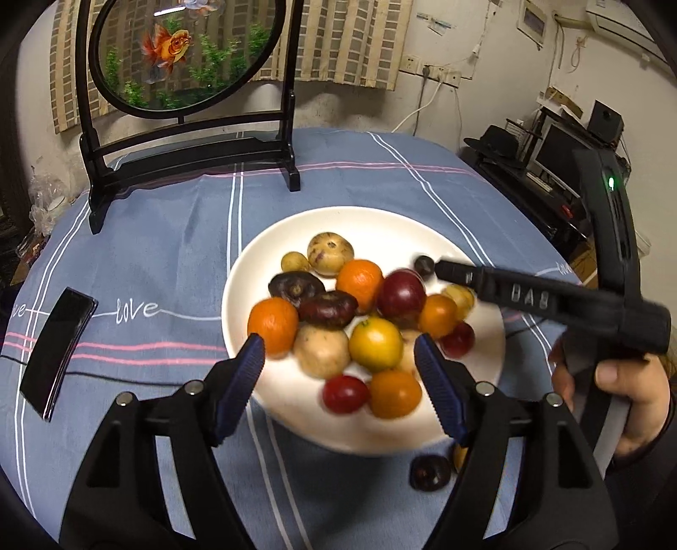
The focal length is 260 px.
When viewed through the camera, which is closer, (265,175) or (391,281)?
(391,281)

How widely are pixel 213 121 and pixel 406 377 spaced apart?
0.408 meters

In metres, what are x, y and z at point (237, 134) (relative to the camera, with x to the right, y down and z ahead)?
(-0.226, -0.301, 0.498)

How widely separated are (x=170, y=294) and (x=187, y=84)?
297 millimetres

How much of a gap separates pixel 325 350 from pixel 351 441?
67 mm

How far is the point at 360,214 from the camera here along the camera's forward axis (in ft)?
0.977

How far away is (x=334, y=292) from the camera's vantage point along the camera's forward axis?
19.0 cm

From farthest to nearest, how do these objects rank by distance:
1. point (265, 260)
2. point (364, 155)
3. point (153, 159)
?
1. point (364, 155)
2. point (153, 159)
3. point (265, 260)

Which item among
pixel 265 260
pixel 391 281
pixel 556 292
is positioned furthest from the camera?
pixel 265 260

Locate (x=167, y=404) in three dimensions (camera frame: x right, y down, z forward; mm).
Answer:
(-59, 47, 66)

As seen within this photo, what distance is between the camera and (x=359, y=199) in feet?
1.213

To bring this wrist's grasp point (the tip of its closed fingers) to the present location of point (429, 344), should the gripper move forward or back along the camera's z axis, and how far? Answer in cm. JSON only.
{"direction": "back", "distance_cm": 2.6}

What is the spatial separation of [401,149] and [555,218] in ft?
2.557

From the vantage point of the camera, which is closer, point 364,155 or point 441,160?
point 364,155

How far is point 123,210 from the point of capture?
298mm

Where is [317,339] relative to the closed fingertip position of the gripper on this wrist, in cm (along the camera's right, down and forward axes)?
(-1.5, 1.5, 4.7)

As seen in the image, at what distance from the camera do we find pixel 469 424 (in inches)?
2.43

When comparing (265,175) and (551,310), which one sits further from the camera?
(265,175)

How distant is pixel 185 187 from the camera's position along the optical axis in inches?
13.76

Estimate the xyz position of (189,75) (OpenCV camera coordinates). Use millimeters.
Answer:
(-212, -275, 248)

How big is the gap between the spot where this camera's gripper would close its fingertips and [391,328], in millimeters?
53

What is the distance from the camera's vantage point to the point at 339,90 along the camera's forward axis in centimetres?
87.1

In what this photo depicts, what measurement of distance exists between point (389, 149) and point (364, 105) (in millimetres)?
618

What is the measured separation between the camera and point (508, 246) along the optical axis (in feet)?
1.106

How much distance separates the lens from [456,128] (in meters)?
1.093

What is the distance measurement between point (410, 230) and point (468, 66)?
1.219 meters

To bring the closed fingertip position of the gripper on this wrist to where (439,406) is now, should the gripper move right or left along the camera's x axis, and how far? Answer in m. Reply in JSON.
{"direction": "right", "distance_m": 0.038}
